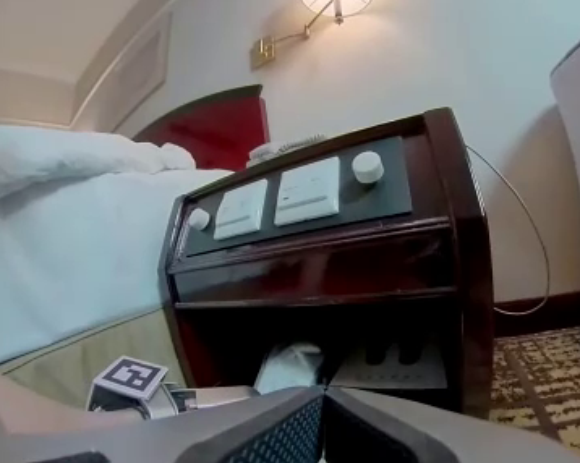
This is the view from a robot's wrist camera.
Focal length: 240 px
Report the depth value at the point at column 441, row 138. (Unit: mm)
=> Approx. 239 millimetres.
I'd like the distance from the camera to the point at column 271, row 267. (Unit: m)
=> Approx. 0.312 metres.
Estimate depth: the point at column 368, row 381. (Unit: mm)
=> Approx. 353 millimetres.
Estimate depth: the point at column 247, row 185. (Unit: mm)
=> Approx. 393 millimetres.
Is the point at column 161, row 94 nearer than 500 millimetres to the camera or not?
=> No.
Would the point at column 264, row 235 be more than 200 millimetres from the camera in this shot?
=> Yes.
